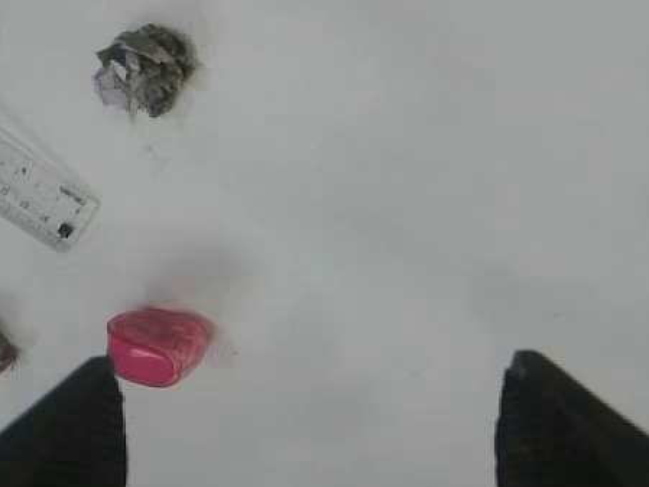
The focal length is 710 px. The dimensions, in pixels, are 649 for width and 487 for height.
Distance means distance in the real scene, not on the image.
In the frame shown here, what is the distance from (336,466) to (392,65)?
0.583ft

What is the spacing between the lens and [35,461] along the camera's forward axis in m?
0.086

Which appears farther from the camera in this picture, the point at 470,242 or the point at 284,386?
the point at 284,386

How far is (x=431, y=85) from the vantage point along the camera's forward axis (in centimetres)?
27.7

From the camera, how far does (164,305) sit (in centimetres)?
31.5

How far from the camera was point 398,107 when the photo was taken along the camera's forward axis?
28.1cm

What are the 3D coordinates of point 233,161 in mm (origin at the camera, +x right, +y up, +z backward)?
(-38, 34, -295)

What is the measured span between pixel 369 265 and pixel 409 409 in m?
0.067

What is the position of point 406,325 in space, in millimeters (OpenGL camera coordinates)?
(35, -35, -303)

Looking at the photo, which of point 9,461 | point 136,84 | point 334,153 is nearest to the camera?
point 9,461

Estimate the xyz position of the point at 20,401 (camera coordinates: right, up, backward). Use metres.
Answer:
(-0.143, -0.074, -0.336)

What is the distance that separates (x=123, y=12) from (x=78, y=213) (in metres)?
0.087

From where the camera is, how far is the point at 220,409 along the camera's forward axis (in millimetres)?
324

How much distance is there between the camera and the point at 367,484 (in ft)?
1.063

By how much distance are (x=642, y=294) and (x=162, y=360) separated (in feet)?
0.631

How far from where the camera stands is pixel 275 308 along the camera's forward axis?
0.309 meters

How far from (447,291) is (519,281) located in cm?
2.9

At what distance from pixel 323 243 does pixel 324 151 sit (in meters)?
0.039

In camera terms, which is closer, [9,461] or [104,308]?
[9,461]

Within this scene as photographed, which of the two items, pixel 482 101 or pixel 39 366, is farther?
pixel 39 366

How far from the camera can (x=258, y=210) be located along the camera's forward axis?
0.980ft

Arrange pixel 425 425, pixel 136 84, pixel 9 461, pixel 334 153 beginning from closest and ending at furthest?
pixel 9 461 → pixel 136 84 → pixel 334 153 → pixel 425 425

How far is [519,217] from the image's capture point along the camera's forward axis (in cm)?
28.5
